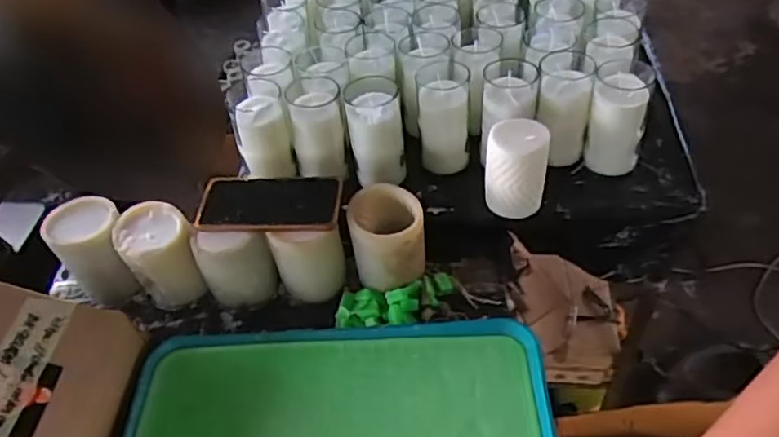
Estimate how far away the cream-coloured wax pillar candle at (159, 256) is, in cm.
75.3
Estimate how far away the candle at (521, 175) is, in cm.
75.1
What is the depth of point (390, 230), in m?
0.693
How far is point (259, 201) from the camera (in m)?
0.710
